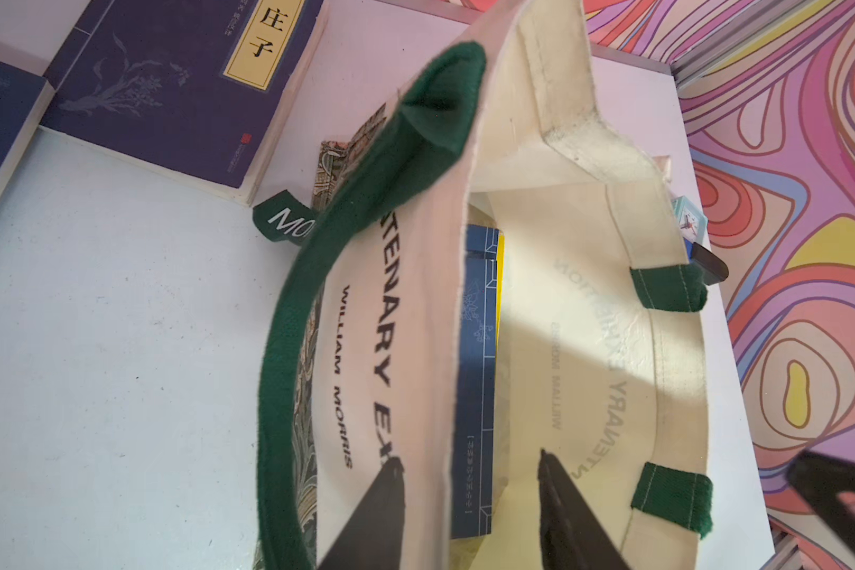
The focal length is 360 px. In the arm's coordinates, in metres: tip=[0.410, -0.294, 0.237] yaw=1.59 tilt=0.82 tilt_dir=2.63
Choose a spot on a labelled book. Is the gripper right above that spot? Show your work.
Labelled book: at (176, 72)
Spot straight below the gripper: (336, 399)
Error right in the picture ≈ -0.127 m
Error up in the picture ≈ 0.216 m
Picture right, in the arm's axes = (cos(yaw), sin(yaw)) = (cos(1.59), sin(1.59)) = (-0.019, 1.000)
Picture up, in the arm's axes = (-sin(yaw), cos(yaw)) = (-1.000, -0.019)
Move = error right · picture right + error up · picture up = -0.127 · (-0.019, 1.000) + 0.216 · (-1.000, -0.019) = (-0.214, -0.131) m
Goal = tip + move = (0.410, -0.294) + (-0.214, -0.131) = (0.196, -0.425) m
Distance to move = √((-0.214)² + (-0.131)²) = 0.251 m
Lined up (within 0.02 m)? 0.251 ≥ 0.02, so no
